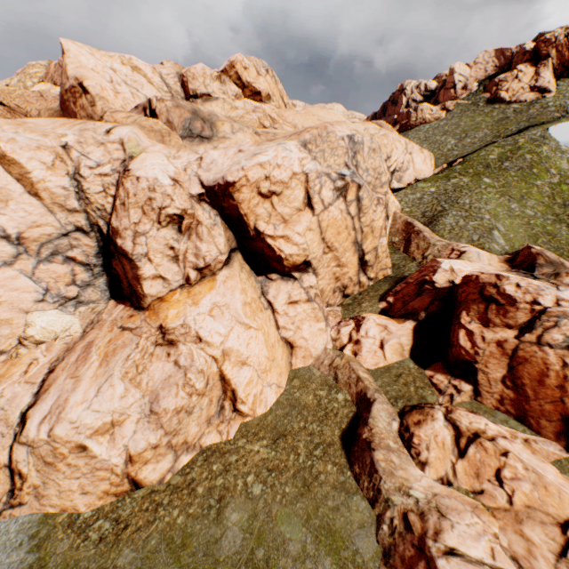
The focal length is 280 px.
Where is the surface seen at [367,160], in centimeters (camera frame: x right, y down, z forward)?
(788, -1176, 2698)

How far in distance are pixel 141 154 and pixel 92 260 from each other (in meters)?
9.74

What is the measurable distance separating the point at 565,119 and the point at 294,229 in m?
64.7

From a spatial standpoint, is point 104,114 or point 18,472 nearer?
point 18,472

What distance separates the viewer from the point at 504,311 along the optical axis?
61.9 ft

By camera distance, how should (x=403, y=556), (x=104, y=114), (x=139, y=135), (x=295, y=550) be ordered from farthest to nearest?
(x=104, y=114) > (x=139, y=135) > (x=295, y=550) > (x=403, y=556)

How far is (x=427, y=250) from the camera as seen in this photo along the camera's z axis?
3170cm

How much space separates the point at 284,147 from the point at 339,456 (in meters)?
22.2

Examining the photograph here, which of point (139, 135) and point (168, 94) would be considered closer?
point (139, 135)

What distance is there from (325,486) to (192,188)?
71.2 ft

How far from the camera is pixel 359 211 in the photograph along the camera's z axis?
2544cm

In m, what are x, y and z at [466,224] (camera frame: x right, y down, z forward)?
(21.75, -7.18, 34.03)

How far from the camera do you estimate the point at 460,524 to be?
12.3 metres

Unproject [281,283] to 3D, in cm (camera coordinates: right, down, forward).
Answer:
(-26, -11, 2334)

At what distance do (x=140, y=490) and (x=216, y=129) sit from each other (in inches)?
1159

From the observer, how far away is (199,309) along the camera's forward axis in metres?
19.3

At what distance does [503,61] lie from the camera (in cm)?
7394

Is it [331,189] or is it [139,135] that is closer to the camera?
[331,189]

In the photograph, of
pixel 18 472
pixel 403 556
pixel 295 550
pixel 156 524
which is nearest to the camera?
pixel 403 556

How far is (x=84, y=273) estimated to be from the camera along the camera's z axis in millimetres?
23703

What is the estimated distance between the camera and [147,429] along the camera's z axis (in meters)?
15.7

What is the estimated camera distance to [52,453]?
15203 millimetres

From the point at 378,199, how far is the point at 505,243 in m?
17.0
